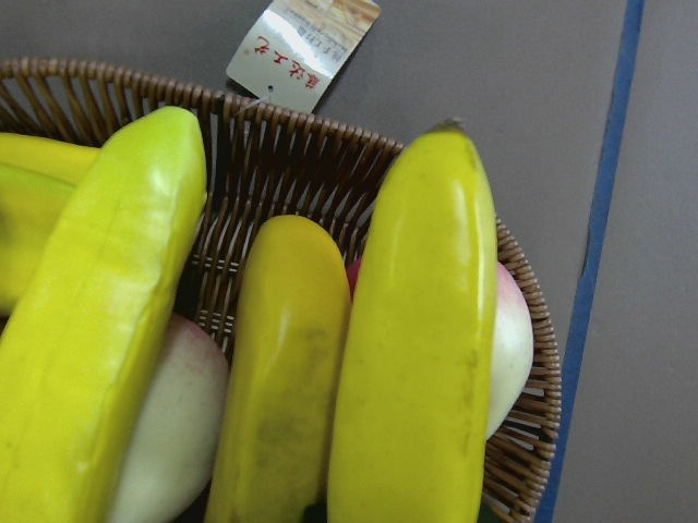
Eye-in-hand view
Estimate the depth separation of the spot at pixel [263, 161] relative to the spot at pixel [238, 427]. (Unit: m)
Roughly 0.090m farther from the camera.
Estimate the depth separation of the spot at pixel [669, 143] relative to the spot at pixel [93, 70]. (Unit: m)
Roughly 0.083m farther from the camera.
Estimate the depth separation of the spot at pixel [187, 73] relative to the pale pinkish fruit at [514, 328]. (Unit: m)
Roughly 0.073m farther from the camera.
How far is the spot at pixel [59, 151] from the pale pinkish fruit at [514, 328]? (Unit: m)
Close to 0.169m.
hey which is further back, the spot at pixel [59, 151] or the spot at pixel [603, 507]
The spot at pixel [603, 507] is the farther one.
Q: distance between the spot at pixel [669, 143] and the spot at pixel [263, 161]? (Unit: m)
I'd say 0.216m.
how far apart the spot at pixel [238, 427] and the spot at pixel [603, 507]
(Unit: m)
Around 0.236m.
